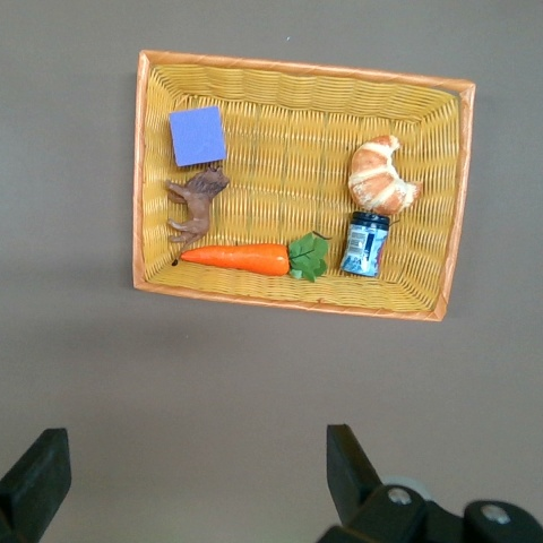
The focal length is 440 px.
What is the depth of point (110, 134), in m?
0.58
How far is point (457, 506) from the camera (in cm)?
64.1
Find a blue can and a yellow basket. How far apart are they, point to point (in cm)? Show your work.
Blue can: at (368, 226), depth ≈ 54.5 cm
Yellow basket: at (295, 119), depth ≈ 56.6 cm
Offset in the image plane ≈ 16.6 cm
Depth offset = 56.6 - 54.5 = 2.1 cm
Distance = sqrt(offset in the image plane^2 + depth offset^2) = sqrt(16.6^2 + 2.1^2) = 16.7 cm
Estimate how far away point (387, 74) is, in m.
0.49
